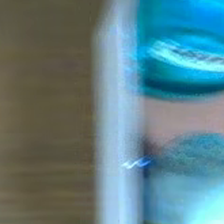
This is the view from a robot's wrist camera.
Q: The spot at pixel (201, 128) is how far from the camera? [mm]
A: The spot at pixel (201, 128) sits about 309 millimeters away.
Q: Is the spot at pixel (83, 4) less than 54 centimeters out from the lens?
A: yes
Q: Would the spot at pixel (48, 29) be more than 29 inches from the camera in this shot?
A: no
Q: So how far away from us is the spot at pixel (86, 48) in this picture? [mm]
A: It's 308 millimeters away.
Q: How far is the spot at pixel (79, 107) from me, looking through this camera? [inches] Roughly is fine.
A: 12 inches, roughly.
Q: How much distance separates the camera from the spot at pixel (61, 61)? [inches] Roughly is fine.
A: It's 12 inches away.
